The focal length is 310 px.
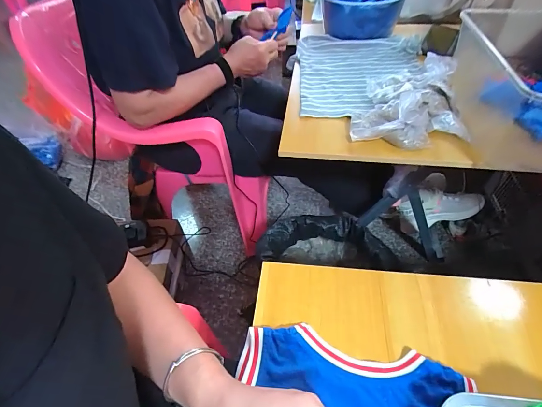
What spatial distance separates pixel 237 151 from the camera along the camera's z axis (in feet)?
2.614

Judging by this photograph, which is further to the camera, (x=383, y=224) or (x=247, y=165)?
(x=383, y=224)

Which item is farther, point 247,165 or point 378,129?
point 247,165

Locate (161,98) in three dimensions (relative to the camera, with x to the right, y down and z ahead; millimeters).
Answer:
(-247, -238, 703)

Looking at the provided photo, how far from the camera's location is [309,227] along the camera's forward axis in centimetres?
71.2

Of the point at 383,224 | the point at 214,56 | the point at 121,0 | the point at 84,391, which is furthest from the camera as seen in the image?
the point at 383,224

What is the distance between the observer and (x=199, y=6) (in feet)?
2.473

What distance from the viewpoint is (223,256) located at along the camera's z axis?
105.4cm

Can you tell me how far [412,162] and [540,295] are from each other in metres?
0.255

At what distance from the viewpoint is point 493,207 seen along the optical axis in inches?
44.44

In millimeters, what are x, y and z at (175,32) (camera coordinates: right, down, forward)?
(-211, -376, 685)

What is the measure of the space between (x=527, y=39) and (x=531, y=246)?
2.194ft

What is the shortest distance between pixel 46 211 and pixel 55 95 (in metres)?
0.703

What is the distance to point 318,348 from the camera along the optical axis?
1.171 ft

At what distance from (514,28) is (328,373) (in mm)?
1030

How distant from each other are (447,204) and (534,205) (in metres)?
0.352

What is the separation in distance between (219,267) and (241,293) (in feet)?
0.426

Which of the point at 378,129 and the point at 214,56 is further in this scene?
the point at 214,56

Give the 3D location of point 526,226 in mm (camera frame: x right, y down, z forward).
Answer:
(891, 82, 1082)

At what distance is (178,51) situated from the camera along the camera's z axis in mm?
699

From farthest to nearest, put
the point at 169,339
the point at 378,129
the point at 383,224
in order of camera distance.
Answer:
the point at 383,224, the point at 378,129, the point at 169,339

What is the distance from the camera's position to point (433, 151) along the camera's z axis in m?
0.541

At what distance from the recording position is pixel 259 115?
2.854ft
